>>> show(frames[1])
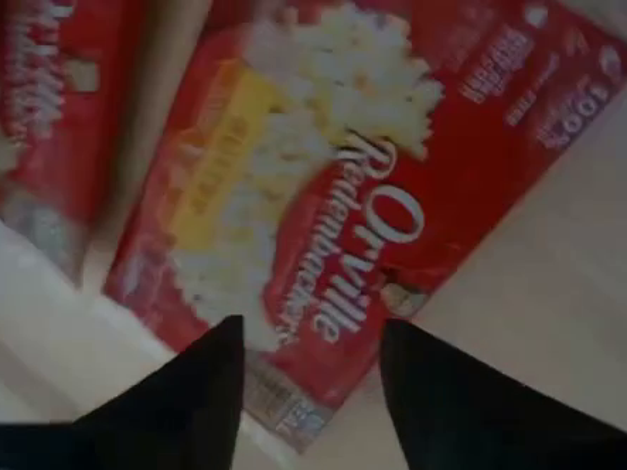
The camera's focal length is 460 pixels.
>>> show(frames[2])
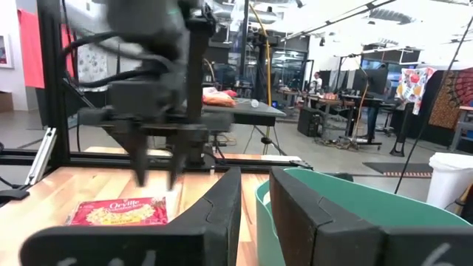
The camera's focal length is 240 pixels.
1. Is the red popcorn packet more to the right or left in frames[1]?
left
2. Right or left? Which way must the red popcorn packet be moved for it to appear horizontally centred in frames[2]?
right
